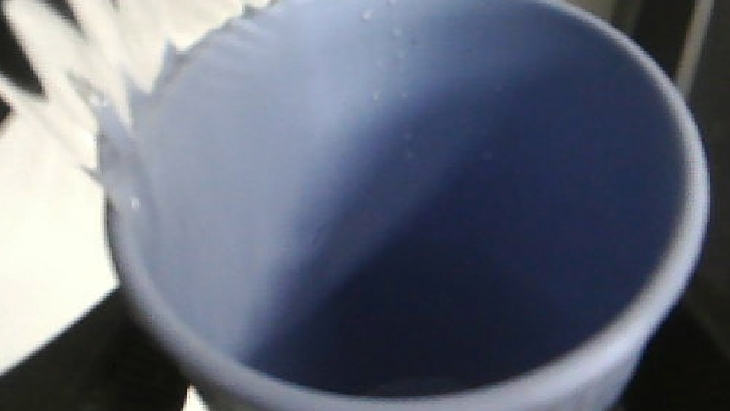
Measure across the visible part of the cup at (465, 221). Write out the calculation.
True size ≈ 8.1 cm
Edges: (109, 221), (706, 221)
Apparent size = 706 − 109 = 597 px
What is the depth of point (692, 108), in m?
0.316
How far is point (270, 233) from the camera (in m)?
0.135
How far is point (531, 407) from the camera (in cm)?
7.6
